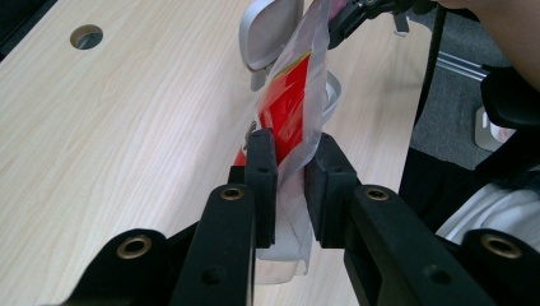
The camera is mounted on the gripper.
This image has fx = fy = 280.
Operator: What depth does the camera see pixel column 260, row 56 at?
Robot: 0.285 meters
Operator: So how far is pixel column 397, row 69 from pixel column 260, row 56?
Robot: 0.261 meters
Operator: Answer this for the image: pixel column 397, row 69 closer to the camera than pixel column 29, row 232?
Robot: No
Operator: I need to know if pixel column 178, row 128 is closer than 0.6 meters to the camera.
Robot: Yes
Operator: Distance between pixel column 259, row 231 and pixel column 371, row 121 please
Robot: 0.354 meters
Operator: Depth of pixel column 259, row 231 from the viewer?
Robot: 0.087 meters
